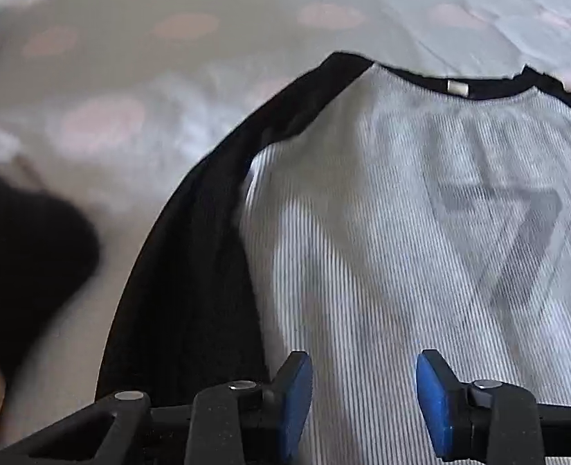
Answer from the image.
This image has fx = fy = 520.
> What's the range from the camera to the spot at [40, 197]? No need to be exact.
11in
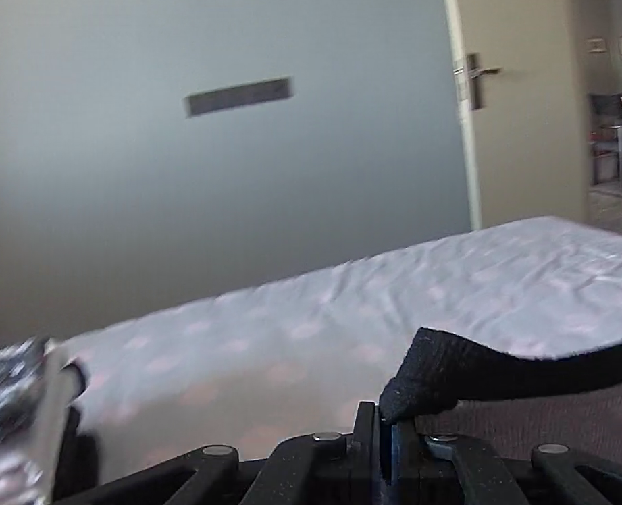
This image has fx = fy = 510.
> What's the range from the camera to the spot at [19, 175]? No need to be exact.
70in
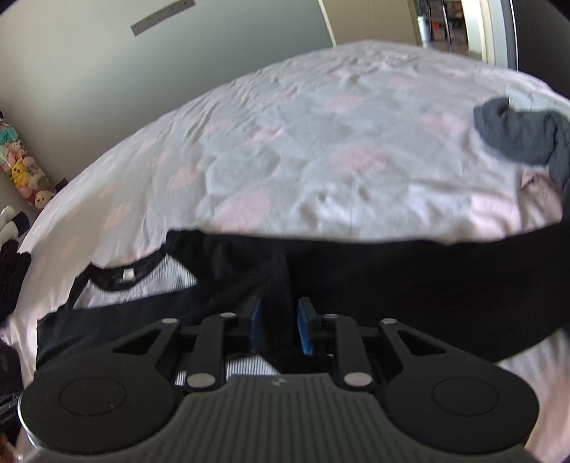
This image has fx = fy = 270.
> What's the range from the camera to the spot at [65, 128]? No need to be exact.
52in
